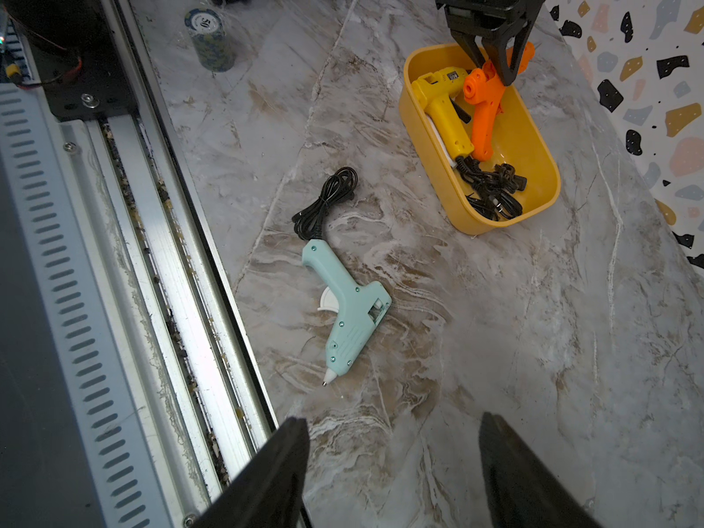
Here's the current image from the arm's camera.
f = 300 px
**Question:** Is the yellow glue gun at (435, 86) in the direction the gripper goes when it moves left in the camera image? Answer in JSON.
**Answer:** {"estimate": "no"}

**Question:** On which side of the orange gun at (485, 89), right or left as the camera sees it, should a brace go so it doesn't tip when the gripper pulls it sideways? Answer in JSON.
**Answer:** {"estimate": "left"}

